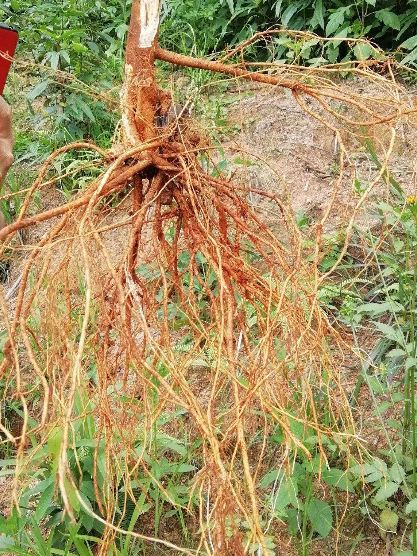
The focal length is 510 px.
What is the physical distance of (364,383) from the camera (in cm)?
145

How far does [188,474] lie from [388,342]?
2.10 feet

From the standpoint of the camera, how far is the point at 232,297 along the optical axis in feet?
2.78

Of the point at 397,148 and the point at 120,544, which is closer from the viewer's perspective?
the point at 120,544

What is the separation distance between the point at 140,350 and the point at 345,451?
1.77 ft

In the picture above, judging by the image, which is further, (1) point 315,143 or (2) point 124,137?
(1) point 315,143

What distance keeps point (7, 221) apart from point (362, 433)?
1634mm

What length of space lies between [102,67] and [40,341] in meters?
1.47

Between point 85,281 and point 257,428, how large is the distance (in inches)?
33.8

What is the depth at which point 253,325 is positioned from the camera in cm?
153

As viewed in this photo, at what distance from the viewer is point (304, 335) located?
93 centimetres

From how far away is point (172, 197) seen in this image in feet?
3.22

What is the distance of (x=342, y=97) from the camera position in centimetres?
104

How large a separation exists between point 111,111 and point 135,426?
1.64m

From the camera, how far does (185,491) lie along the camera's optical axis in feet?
3.93

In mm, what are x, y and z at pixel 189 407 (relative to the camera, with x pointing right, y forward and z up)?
(-27, 745, -182)

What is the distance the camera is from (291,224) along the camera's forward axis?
0.92 meters

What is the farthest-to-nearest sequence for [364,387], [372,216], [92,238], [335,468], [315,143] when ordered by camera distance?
[315,143] > [372,216] > [364,387] > [335,468] > [92,238]

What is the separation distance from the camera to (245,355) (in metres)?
1.53

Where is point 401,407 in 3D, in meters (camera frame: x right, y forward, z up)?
(0.49, 1.34, -0.32)

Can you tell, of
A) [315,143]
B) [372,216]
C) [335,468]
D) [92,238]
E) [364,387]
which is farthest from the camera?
[315,143]

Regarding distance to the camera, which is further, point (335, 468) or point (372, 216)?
point (372, 216)

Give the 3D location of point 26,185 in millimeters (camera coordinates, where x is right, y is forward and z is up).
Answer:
(-850, 2353, 431)
